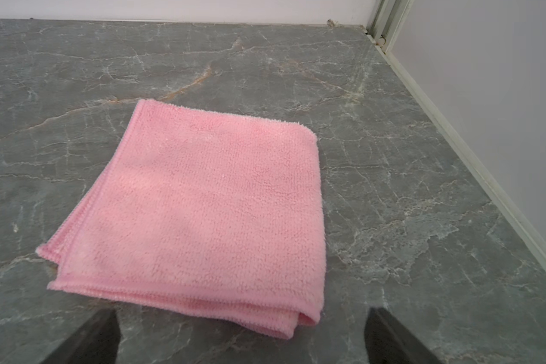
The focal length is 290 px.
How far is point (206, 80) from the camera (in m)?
0.305
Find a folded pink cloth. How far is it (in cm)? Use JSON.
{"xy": [203, 215], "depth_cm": 19.4}
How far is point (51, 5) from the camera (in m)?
0.373
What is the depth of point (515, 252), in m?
0.199
